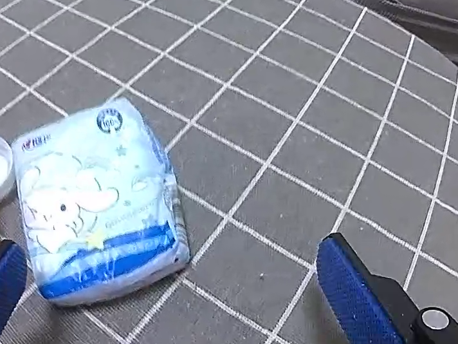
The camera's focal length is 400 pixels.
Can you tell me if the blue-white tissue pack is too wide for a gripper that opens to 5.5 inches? no
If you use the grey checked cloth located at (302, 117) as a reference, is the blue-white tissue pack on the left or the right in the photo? left
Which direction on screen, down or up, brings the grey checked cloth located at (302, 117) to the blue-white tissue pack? down
